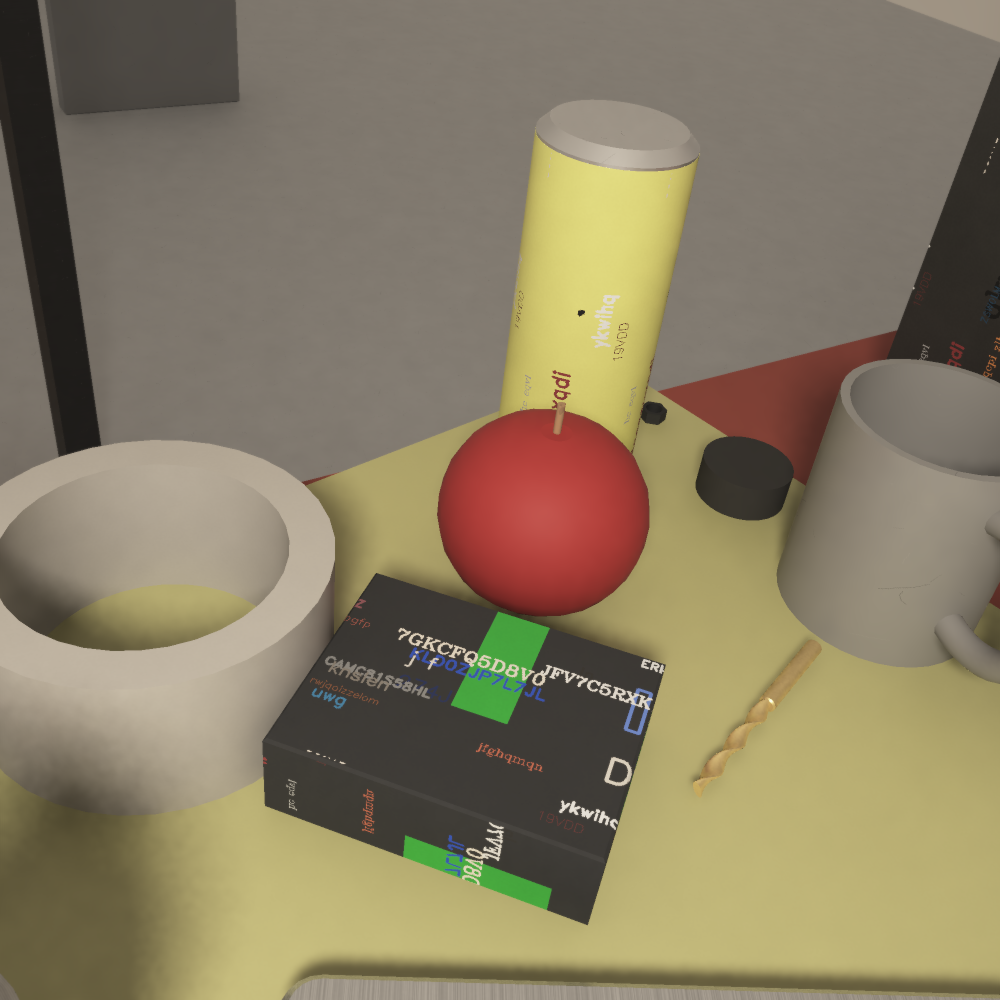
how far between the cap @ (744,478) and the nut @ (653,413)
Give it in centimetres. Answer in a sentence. The actual distance between the cap @ (744,478) and the nut @ (653,413) is close to 6.1cm.
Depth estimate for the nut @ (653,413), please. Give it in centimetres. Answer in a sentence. The nut @ (653,413) is at a depth of 45.4cm.
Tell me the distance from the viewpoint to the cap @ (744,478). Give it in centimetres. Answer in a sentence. The estimated depth of the cap @ (744,478) from the camera is 40.6cm.
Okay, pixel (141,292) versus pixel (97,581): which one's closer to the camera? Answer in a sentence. Between pixel (97,581) and pixel (141,292), the nearer to the camera turns out to be pixel (97,581).
